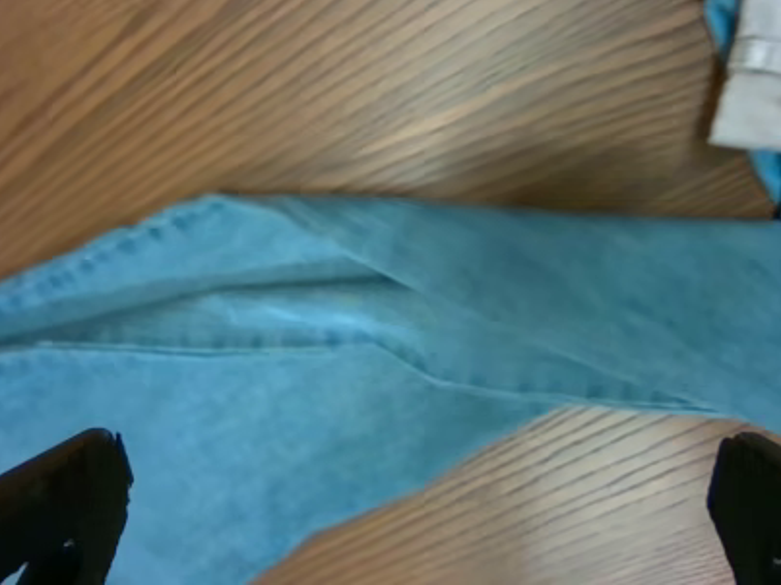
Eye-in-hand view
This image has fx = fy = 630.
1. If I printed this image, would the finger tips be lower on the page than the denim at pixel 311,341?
yes
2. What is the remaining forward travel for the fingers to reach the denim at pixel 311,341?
about 22.6 centimeters
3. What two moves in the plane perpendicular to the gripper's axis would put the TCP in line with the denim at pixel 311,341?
6.3 centimeters left / 13.2 centimeters down
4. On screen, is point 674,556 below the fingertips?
yes
